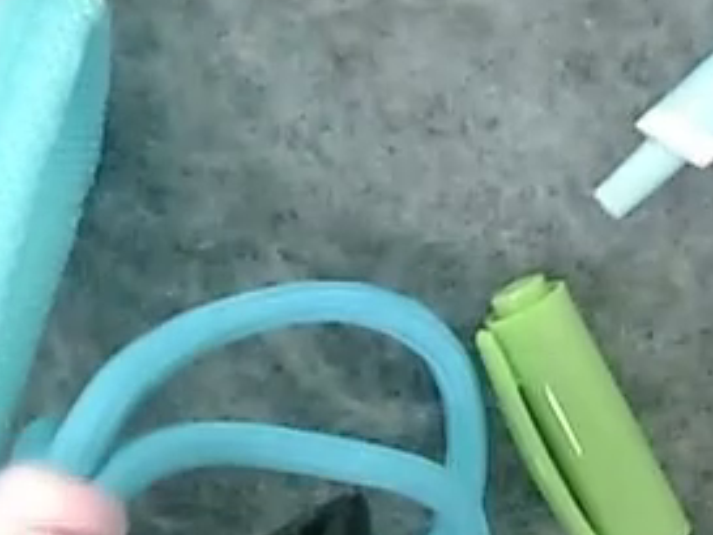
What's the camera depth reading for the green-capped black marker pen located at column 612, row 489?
Approximately 14.8 cm.
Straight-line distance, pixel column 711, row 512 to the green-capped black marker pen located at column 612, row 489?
About 2.0 cm apart.
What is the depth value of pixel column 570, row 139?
15.3 cm from the camera.
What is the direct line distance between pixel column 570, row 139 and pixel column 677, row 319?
2.8 cm or so.
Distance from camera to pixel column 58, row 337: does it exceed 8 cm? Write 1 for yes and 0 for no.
1
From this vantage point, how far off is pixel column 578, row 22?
Roughly 15.1 cm.
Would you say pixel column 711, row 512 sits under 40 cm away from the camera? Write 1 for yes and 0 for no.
1
